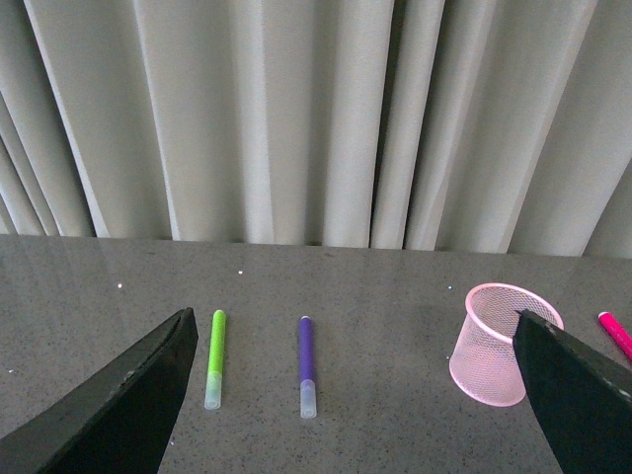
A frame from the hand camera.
(1) How far away from the viewer does pixel (492, 203) sit?
Solution: 64.1 cm
(2) pixel (351, 412) further from lens than pixel (516, 201)
Return a boolean.
Solution: false
(3) whats closer to the camera pixel (571, 424) or pixel (381, 379)
Solution: pixel (571, 424)
(4) Depth reading at pixel (269, 34)?
Solution: 47.9 cm
(5) What distance is pixel (87, 33) from the camera at?
Solution: 49.5 cm
(6) So how far is pixel (269, 34) from pixel (492, 203)?
Solution: 42.7 cm
